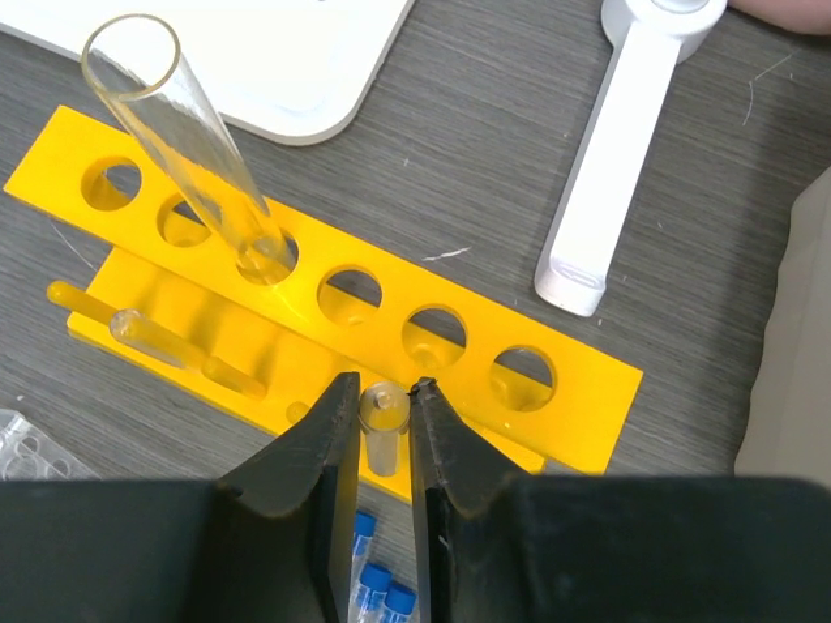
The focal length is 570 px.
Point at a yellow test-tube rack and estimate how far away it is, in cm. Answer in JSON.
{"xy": [252, 342], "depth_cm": 26.3}
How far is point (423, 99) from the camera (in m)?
0.310
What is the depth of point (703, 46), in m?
0.319
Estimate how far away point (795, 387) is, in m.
0.226
